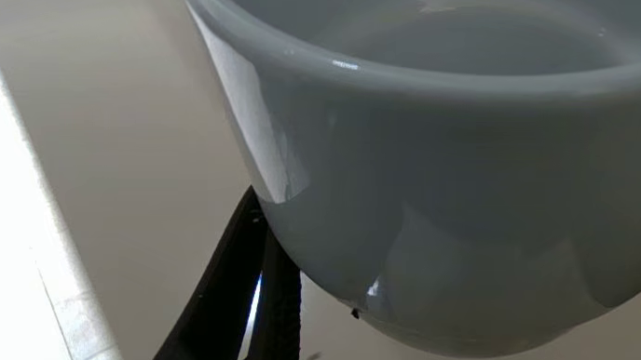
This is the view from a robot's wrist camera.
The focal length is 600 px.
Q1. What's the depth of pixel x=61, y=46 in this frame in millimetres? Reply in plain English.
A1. I'd estimate 373 millimetres.

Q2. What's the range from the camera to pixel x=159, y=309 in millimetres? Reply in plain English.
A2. About 247 millimetres from the camera.

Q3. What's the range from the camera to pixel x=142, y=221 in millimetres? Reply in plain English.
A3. It's roughly 279 millimetres from the lens.

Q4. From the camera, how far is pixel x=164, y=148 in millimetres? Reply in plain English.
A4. Looks like 307 millimetres.

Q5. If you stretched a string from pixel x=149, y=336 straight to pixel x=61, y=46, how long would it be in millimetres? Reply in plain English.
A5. That's roughly 206 millimetres.

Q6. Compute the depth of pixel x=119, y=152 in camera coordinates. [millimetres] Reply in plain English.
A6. It's 310 millimetres away.

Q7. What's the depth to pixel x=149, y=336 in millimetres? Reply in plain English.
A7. Somewhere near 240 millimetres.

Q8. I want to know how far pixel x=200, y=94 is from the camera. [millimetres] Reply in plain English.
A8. The camera is 328 millimetres from pixel x=200, y=94.

